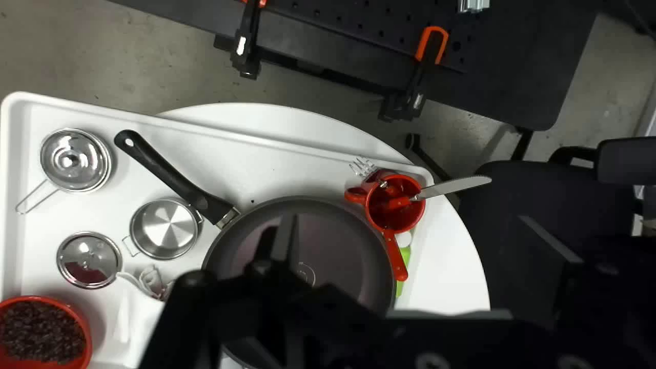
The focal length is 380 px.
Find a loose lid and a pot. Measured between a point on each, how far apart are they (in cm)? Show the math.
Loose lid: at (88, 260), depth ≈ 60.0 cm
Pot: at (164, 227), depth ≈ 59.2 cm
Difference in the image plane ≈ 13.5 cm
Depth difference = 60.0 - 59.2 = 0.8 cm
Distance = √(difference in the image plane² + depth difference²) = √(13.5² + 0.8²) = 13.5 cm
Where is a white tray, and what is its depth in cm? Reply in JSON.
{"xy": [277, 175], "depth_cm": 60.0}
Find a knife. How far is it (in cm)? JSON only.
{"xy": [458, 185], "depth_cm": 55.6}
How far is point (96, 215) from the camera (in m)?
0.597
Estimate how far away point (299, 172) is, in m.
0.603
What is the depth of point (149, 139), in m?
0.572
